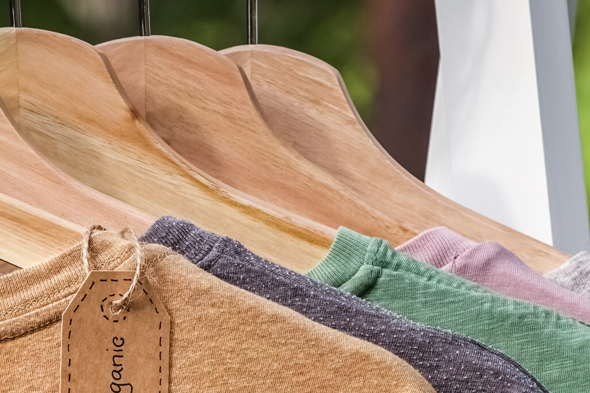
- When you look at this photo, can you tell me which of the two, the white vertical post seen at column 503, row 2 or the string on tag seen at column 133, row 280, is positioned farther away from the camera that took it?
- The white vertical post
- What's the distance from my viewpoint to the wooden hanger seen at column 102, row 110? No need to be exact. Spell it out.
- Eighty-one centimetres
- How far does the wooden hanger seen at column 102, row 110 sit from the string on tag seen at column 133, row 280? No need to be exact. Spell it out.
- Fifteen centimetres
